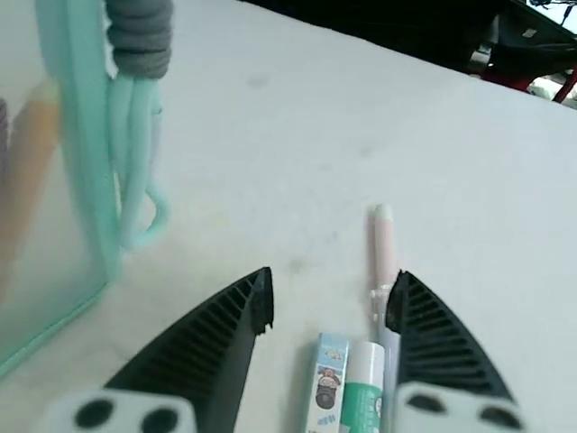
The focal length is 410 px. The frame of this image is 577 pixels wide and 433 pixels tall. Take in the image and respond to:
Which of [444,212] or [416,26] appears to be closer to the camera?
[444,212]

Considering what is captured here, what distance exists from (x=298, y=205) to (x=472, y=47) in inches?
19.51

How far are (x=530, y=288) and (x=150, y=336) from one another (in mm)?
226

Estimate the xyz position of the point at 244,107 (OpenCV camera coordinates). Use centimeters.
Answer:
(-3.9, -8.0, 29.9)

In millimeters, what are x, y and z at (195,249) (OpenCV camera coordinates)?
(-59, 19, 232)

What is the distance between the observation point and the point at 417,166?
296 millimetres

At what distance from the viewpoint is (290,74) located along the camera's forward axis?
0.326 meters

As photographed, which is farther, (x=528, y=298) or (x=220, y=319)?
(x=528, y=298)

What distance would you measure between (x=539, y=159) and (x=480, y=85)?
0.084 metres

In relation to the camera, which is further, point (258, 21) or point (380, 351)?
point (258, 21)

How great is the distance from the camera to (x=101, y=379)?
189 millimetres

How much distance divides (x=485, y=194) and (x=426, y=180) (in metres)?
0.043

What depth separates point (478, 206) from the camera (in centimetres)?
28.5

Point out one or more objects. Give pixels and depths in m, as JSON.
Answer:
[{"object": "small teal eraser box", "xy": [327, 380], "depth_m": 0.190}, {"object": "grey stopper", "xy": [140, 32], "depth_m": 0.112}]

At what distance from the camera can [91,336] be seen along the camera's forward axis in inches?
7.84

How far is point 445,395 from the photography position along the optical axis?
0.079 metres

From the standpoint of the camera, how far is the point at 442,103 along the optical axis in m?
0.338

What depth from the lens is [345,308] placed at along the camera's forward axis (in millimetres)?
228
